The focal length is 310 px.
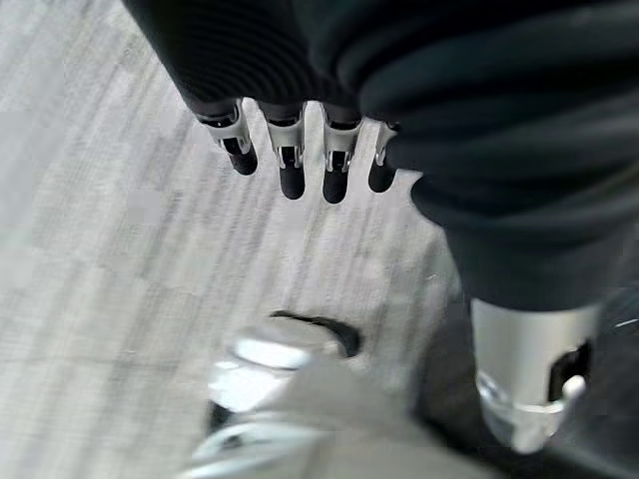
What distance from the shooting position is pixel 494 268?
2.43 inches

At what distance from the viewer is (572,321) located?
2.41 inches

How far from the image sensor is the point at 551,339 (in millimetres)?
65

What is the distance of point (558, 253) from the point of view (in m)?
0.06

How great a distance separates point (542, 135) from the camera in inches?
1.86

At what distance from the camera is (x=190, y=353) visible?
499mm

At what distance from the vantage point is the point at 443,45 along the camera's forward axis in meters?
0.05

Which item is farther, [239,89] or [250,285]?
[250,285]

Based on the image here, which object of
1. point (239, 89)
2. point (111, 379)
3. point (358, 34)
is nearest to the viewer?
point (358, 34)

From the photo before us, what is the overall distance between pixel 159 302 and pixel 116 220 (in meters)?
0.16

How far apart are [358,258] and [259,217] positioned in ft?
0.63

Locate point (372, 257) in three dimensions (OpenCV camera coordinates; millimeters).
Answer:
(85, -2, 564)

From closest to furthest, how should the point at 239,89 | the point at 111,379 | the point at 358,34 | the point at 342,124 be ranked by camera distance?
the point at 358,34, the point at 239,89, the point at 342,124, the point at 111,379

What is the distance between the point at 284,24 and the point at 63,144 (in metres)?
0.65

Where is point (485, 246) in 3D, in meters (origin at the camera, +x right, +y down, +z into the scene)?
(0.031, -0.002, 0.060)

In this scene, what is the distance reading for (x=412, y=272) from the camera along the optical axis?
1.865 feet

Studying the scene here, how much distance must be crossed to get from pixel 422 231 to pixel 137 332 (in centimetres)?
51.4

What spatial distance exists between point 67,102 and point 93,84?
54 millimetres

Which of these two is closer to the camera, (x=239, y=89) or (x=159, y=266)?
(x=239, y=89)

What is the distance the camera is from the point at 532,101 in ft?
0.15

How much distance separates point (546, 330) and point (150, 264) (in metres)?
0.56

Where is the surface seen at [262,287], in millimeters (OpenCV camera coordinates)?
(-109, 49, 531)

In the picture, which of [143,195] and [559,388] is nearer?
[559,388]
